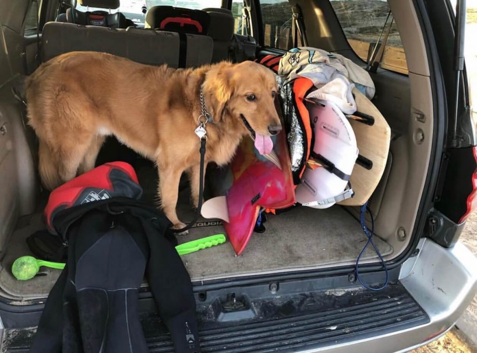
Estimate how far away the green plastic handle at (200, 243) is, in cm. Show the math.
Endpoints: (176, 251), (226, 237)
Real size ≈ 31.0 cm
Size in the image = √((226 − 176)² + (251 − 237)²) = 52 px
Focal length ≈ 360 px
Depth = focal length × real size ÷ size in the image = 360 × 31.0 ÷ 52 = 214.6 cm
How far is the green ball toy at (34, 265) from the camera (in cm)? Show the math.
Endpoints: (14, 278), (64, 263)
Real size ≈ 25.4 cm
Size in the image = √((64 − 14)² + (278 − 263)²) = 52 px
Depth = focal length × real size ÷ size in the image = 360 × 25.4 ÷ 52 = 175.8 cm
